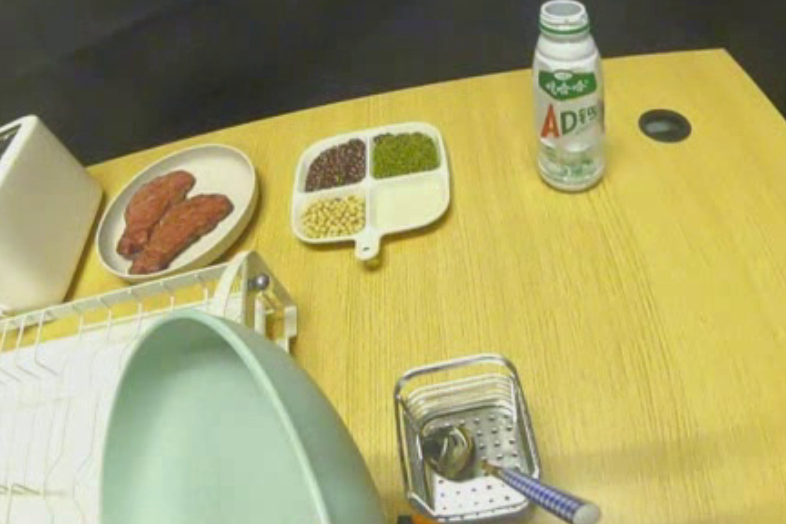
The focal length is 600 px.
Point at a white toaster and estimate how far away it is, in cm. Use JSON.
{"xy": [11, 213], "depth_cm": 52.3}
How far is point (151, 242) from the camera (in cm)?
59.5
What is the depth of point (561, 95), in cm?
42.9
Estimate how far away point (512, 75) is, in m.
0.674
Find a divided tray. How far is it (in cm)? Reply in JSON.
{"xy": [370, 184], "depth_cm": 57.1}
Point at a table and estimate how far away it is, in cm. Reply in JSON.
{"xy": [746, 377], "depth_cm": 36.6}
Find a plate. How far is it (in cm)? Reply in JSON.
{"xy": [219, 486], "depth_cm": 20.5}
